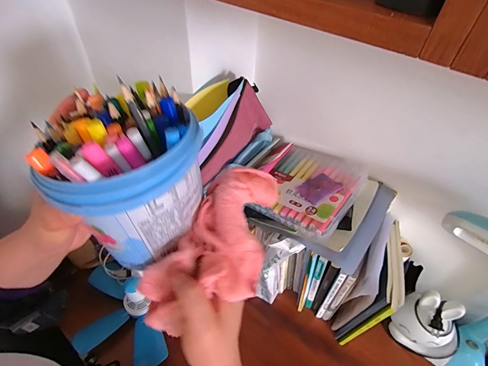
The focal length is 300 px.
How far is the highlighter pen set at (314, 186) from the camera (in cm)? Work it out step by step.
Edges: (331, 154), (287, 226)
Physical size ~ 16.5 cm
Size in pixels = sqrt((331 - 287)**2 + (226 - 154)**2) = 84 px
Distance = focal length * physical size / size in pixels = 300 * 16.5 / 84 = 58.9 cm
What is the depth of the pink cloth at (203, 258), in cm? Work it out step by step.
Edges: (274, 177), (158, 330)
Physical size ~ 17.7 cm
Size in pixels = sqrt((274 - 158)**2 + (330 - 177)**2) = 192 px
Distance = focal length * physical size / size in pixels = 300 * 17.7 / 192 = 27.7 cm
